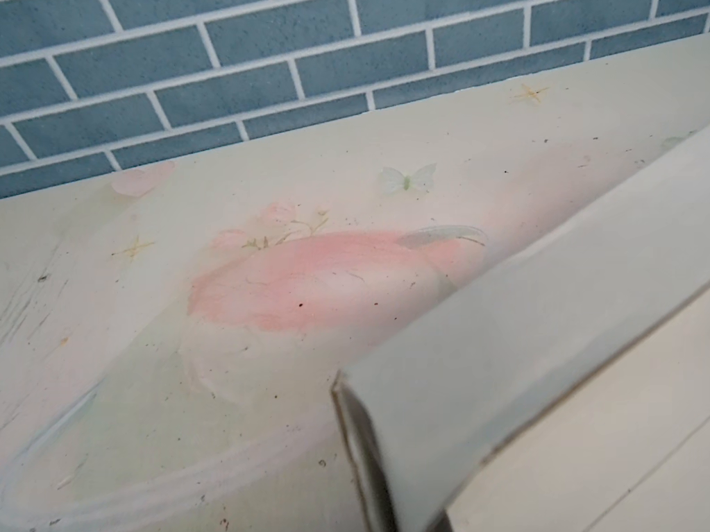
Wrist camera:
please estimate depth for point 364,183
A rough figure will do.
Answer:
Point 364,183 sits about 14 inches away.
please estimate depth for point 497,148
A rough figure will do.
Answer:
Point 497,148 sits about 13 inches away.
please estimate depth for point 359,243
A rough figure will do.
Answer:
Point 359,243 sits about 12 inches away.
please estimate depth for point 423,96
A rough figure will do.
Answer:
Point 423,96 sits about 18 inches away.
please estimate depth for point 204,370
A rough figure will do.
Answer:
Point 204,370 sits about 10 inches away.
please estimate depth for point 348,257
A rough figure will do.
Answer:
Point 348,257 sits about 12 inches away.
